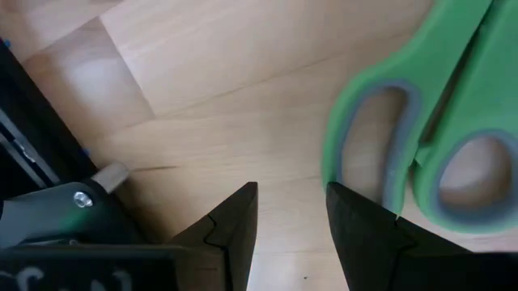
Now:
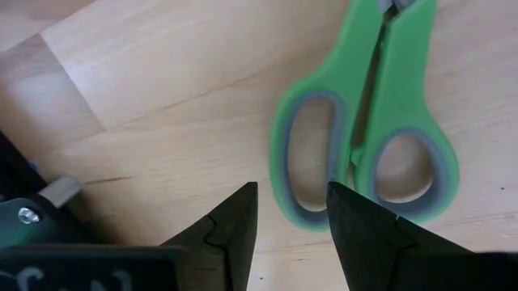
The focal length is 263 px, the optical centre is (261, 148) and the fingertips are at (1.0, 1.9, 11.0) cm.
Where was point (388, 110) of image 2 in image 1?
[474, 104]
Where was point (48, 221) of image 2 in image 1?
[99, 206]
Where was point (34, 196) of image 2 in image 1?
[87, 180]
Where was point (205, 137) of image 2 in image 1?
[258, 127]
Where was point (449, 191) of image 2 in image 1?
out of view
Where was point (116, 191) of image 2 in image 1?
[162, 181]
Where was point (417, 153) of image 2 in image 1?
[500, 157]
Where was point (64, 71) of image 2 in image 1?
[120, 56]
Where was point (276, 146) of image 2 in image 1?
[332, 141]
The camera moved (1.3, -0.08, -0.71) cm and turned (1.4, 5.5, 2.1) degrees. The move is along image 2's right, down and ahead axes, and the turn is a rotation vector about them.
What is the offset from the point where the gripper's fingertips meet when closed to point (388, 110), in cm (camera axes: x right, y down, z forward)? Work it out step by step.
Same point in image 1: (474, 104)
Lens distortion: small
Corrected for the turn = (474, 104) rotated by (-1.4, -5.5, -2.1) degrees = (433, 107)
Disparity in x = 433 - 388 = 45 px
Pixels from centre = 433 - 261 = 172 px
Depth = (focal length * move right - pixels from centre * move ahead) / disparity = (263 * 1.3 - 172 * (-0.71)) / 45 = (341.9 - (-122.12)) / 45 = 464.02 / 45 = 10.3 cm
Right of the camera = (x - centre x) * depth / focal length = (388 - 261) * 10.3 / 263 = 5.0 cm
Down from the camera = (y - centre y) * depth / focal length = (110 - 148) * 10.3 / 263 = -1.5 cm
From the fingertips = (right, down, depth) - fingertips = (5.0, -1.5, 10.3) - (1.0, 1.9, 11.0) = (4.0, -3.4, -0.7) cm
Between the fingers? no
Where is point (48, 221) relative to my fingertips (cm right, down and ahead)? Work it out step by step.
Same point in image 1: (99, 206)
Lens distortion: small
Corrected for the turn = (99, 206) rotated by (-1.4, -5.5, -2.1) degrees = (63, 224)
Disparity in x = 63 - 48 = 15 px
Pixels from centre = 63 - 261 = -198 px
Depth = (focal length * move right - pixels from centre * move ahead) / disparity = (263 * 1.3 - (-198) * (-0.71)) / 15 = (341.9 - 140.58) / 15 = 201.32 / 15 = 13.4 cm
Right of the camera ≈ -11.0 cm
Down from the camera ≈ 3.8 cm
From the fingertips = (right, down, depth) - fingertips = (-11.0, 3.8, 13.4) - (1.0, 1.9, 11.0) = (-12.0, 1.9, 2.4) cm
Between the fingers? no
